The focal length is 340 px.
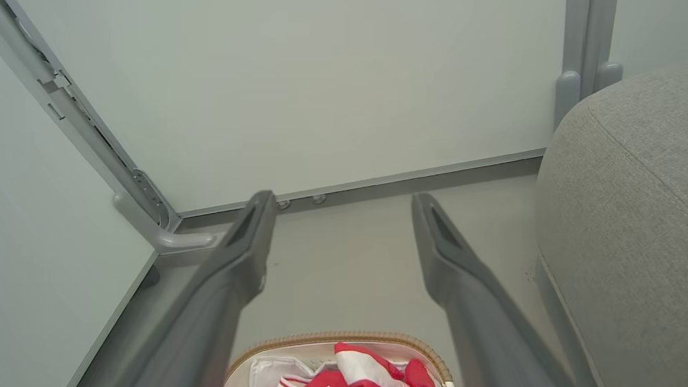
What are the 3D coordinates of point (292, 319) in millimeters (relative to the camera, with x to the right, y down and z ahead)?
(-91, 224, 612)

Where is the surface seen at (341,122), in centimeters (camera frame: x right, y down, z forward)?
(-0.3, -13.7, 65.4)

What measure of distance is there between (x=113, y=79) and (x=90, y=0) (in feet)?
0.472

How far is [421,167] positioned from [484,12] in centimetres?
30.3

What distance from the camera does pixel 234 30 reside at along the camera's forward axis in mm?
554

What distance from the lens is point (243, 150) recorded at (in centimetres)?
70.9

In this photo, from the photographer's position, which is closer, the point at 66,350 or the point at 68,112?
the point at 66,350

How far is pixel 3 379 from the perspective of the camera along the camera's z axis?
0.449 metres

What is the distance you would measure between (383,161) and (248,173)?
0.298 meters

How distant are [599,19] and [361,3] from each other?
36.9 centimetres

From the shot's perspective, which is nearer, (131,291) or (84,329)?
(84,329)

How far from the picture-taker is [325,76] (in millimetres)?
598

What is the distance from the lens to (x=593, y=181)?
31.0cm

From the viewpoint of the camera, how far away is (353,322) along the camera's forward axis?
0.574m

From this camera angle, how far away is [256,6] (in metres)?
0.528

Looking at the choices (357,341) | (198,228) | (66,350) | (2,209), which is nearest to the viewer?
(357,341)

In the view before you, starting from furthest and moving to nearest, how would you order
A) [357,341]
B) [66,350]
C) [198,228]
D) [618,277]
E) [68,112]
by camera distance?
1. [198,228]
2. [68,112]
3. [66,350]
4. [357,341]
5. [618,277]

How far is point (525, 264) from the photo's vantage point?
0.561 m

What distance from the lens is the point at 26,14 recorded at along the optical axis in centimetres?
54.3

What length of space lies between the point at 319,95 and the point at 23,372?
63.7 cm

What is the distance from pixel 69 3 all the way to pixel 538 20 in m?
0.782

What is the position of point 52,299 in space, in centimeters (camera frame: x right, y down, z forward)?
(-47.2, 17.3, 52.7)
